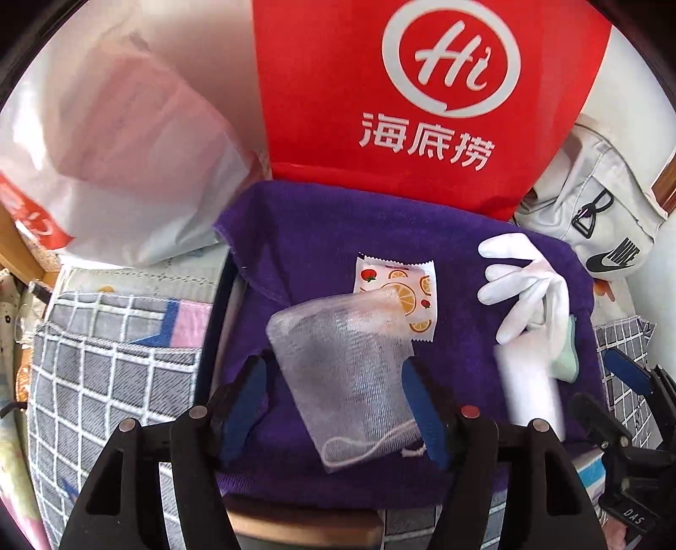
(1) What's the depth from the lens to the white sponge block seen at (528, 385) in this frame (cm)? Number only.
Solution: 13.4
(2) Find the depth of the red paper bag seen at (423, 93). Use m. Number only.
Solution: 0.113
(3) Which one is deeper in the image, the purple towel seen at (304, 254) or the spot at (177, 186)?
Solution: purple towel seen at (304, 254)
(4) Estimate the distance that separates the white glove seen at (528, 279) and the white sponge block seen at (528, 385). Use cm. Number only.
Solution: 7.6
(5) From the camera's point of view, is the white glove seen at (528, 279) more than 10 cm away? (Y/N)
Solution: Y
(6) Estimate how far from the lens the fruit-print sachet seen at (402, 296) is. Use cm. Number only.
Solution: 18.5
